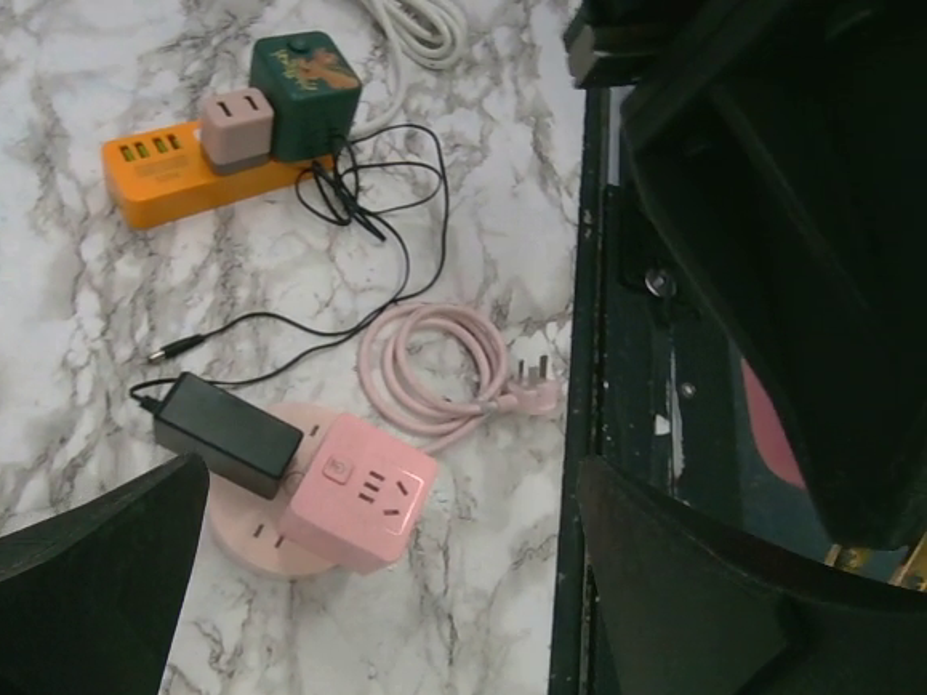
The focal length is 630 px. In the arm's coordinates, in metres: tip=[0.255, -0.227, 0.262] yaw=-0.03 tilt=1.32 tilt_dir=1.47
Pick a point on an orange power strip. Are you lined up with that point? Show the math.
Orange power strip: pixel (172, 168)
Where the gripper would land, going straight down: (291, 596)
Error right in the image ≈ -0.103 m
Error up in the image ≈ 0.257 m
Image right, in the arm's axes = (cos(yaw), sin(yaw)) = (cos(-0.03), sin(-0.03)) = (1.000, -0.030)
Image up, in the arm's axes = (-sin(yaw), cos(yaw)) = (0.030, 1.000)
Move = error right · image right + error up · image up = -0.103 · (1.000, -0.030) + 0.257 · (0.030, 1.000) = (-0.095, 0.260) m
New position = tip + move = (0.255, -0.227) + (-0.095, 0.260) = (0.160, 0.033) m
Length of the move = √((-0.095)² + 0.260²) = 0.277 m
Lined up (within 0.02 m)? 0.277 ≥ 0.02, so no
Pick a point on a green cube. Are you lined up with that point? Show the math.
Green cube: pixel (306, 72)
Where the gripper would land, going straight down: (291, 596)
Error right in the image ≈ -0.026 m (measured in the arm's xy plane; from this camera angle, the point appears right of the landing spot)
Error up in the image ≈ 0.300 m
Image right, in the arm's axes = (cos(yaw), sin(yaw)) = (cos(-0.03), sin(-0.03)) = (1.000, -0.030)
Image up, in the arm's axes = (-sin(yaw), cos(yaw)) = (0.030, 1.000)
Move = error right · image right + error up · image up = -0.026 · (1.000, -0.030) + 0.300 · (0.030, 1.000) = (-0.017, 0.301) m
New position = tip + move = (0.255, -0.227) + (-0.017, 0.301) = (0.238, 0.074) m
Length of the move = √((-0.017)² + 0.301²) = 0.301 m
Lined up (within 0.02 m)? 0.301 ≥ 0.02, so no
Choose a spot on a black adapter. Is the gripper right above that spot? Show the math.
Black adapter: pixel (223, 429)
Where the gripper would land, going straight down: (291, 596)
Error right in the image ≈ -0.046 m
Error up in the image ≈ 0.069 m
Image right, in the arm's axes = (cos(yaw), sin(yaw)) = (cos(-0.03), sin(-0.03)) = (1.000, -0.030)
Image up, in the arm's axes = (-sin(yaw), cos(yaw)) = (0.030, 1.000)
Move = error right · image right + error up · image up = -0.046 · (1.000, -0.030) + 0.069 · (0.030, 1.000) = (-0.044, 0.070) m
New position = tip + move = (0.255, -0.227) + (-0.044, 0.070) = (0.211, -0.157) m
Length of the move = √((-0.044)² + 0.070²) = 0.083 m
Lined up (within 0.02 m)? 0.083 ≥ 0.02, so no
